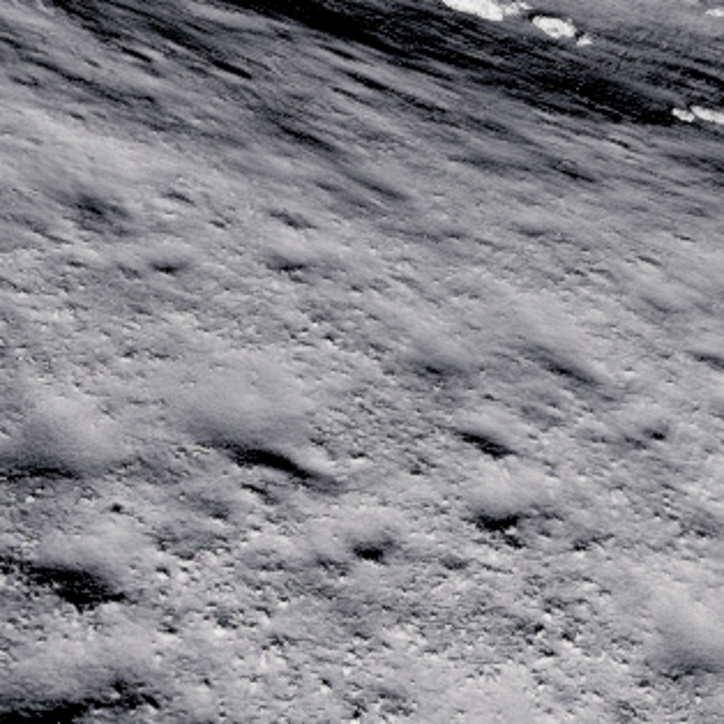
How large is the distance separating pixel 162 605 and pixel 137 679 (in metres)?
0.62

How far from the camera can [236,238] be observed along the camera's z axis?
9.46m

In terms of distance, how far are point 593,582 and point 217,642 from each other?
11.6 feet

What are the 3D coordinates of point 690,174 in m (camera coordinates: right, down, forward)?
(6.53, -3.57, 14.98)

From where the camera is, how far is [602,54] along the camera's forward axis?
2230cm

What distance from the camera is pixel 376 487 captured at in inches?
272

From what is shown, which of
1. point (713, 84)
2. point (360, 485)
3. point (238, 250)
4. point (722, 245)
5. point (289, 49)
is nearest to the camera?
point (360, 485)

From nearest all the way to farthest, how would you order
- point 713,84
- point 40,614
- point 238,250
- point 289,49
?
point 40,614 → point 238,250 → point 289,49 → point 713,84

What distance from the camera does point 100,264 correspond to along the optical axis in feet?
27.8

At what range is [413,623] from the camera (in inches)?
231

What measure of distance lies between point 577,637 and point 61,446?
477cm

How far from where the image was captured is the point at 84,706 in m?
4.82

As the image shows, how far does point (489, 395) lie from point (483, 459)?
105 cm

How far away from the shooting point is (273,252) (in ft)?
30.9

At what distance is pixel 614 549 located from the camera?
6.99 meters

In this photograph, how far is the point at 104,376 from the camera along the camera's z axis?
23.7ft

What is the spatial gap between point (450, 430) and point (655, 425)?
2.76m

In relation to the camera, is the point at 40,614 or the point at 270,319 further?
the point at 270,319

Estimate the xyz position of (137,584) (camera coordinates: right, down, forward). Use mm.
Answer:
(-1717, 1741, 5640)

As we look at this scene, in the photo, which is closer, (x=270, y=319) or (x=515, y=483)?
(x=515, y=483)

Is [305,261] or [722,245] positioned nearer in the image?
[305,261]

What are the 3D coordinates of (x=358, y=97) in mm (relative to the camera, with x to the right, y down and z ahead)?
(33, -4390, 14071)

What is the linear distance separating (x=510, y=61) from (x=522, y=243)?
942 cm
